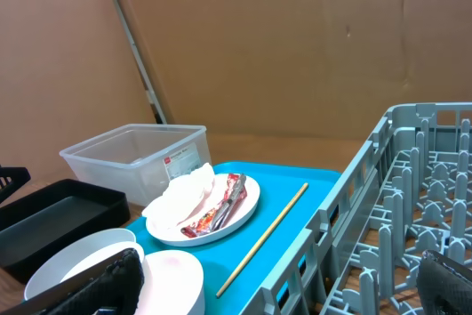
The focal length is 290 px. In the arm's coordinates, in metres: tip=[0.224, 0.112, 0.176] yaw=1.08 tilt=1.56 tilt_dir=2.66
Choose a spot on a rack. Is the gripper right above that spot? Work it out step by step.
Rack: at (459, 214)
Spot straight below the gripper: below the picture
Offset right in the picture ≈ 0.179 m
Offset up in the picture ≈ 0.198 m
Picture right, in the arm's axes = (cos(yaw), sin(yaw)) = (cos(1.08), sin(1.08)) = (0.471, 0.882)
Picture up, in the arm's axes = (-sin(yaw), cos(yaw)) = (-0.882, 0.471)
Move = offset right * picture right + offset up * picture up = 0.179 * (0.471, 0.882) + 0.198 * (-0.882, 0.471) = (-0.090, 0.251) m
Goal = tip + move = (0.224, 0.112) + (-0.090, 0.251) = (0.134, 0.363) m
Distance to move = sqrt((-0.090)^2 + 0.251^2) = 0.267 m
Lined up (within 0.02 m)? 0.267 >= 0.02, so no
